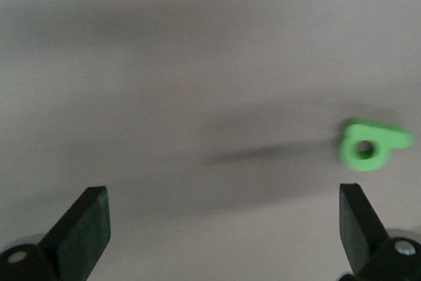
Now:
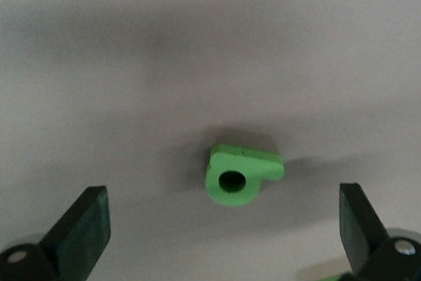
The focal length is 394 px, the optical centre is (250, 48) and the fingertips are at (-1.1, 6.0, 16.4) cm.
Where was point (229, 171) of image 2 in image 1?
[364, 140]
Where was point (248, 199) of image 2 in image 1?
[380, 164]
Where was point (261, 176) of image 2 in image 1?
[390, 144]
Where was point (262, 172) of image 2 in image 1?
[391, 142]
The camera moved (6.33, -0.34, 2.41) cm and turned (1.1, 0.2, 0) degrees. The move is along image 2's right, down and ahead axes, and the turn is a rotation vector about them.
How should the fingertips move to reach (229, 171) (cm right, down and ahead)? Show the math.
Same point in image 1: (364, 140)
Lens distortion: small
With the camera's turn undone = (364, 140) rotated by (-1.1, -0.2, 0) degrees = (363, 148)
Parallax in x = 363 − 229 = 134 px
Pixels from centre = 363 − 250 = 113 px
Depth = (focal length × move right − pixels from centre × move ahead) / parallax = (394 × 6.33 − 113 × 2.41) / 134 = (2494.02 − 272.33) / 134 = 2221.69 / 134 = 16.6 cm
Right of the camera = (x − centre x) × depth / focal length = (229 − 250) × 16.6 / 394 = -0.9 cm
Down from the camera = (y − centre y) × depth / focal length = (171 − 48) × 16.6 / 394 = 5.2 cm
Offset = (right, down, depth) − fingertips = (-0.9, 5.2, 16.6) − (-1.1, 6.0, 16.4) = (0.2, -0.8, 0.2) cm
Would the fingertips close on that exact spot? yes
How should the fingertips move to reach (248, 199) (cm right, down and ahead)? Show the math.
Same point in image 1: (380, 164)
Lens distortion: small
With the camera's turn undone = (380, 164) rotated by (-1.1, -0.2, 0) degrees = (379, 172)
Parallax in x = 379 − 248 = 131 px
Pixels from centre = 379 − 250 = 129 px
Depth = (focal length × move right − pixels from centre × move ahead) / parallax = (394 × 6.33 − 129 × 2.41) / 131 = (2494.02 − 310.89) / 131 = 2183.13 / 131 = 16.7 cm
Right of the camera = (x − centre x) × depth / focal length = (248 − 250) × 16.7 / 394 = -0.1 cm
Down from the camera = (y − centre y) × depth / focal length = (199 − 48) × 16.7 / 394 = 6.4 cm
Offset = (right, down, depth) − fingertips = (-0.1, 6.4, 16.7) − (-1.1, 6.0, 16.4) = (1.0, 0.4, 0.3) cm
Would the fingertips close on that exact spot? yes
